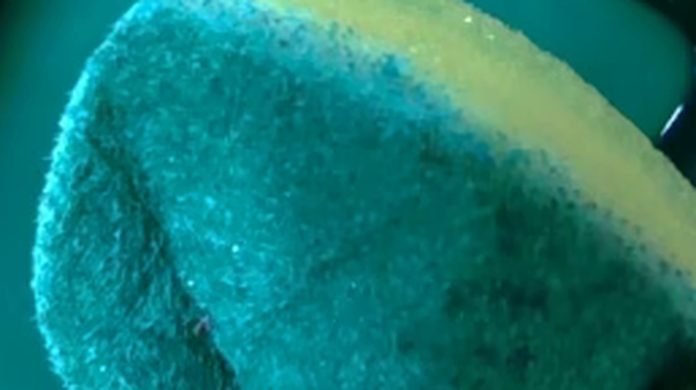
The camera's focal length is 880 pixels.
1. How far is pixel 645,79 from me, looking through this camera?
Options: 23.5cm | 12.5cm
23.5cm
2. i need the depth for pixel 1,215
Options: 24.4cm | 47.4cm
24.4cm
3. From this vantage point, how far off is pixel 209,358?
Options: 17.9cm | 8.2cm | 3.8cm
8.2cm
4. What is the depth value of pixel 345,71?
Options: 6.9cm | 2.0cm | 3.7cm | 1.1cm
6.9cm
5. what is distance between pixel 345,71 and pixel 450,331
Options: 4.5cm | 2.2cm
2.2cm
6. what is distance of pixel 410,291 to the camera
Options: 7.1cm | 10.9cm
7.1cm
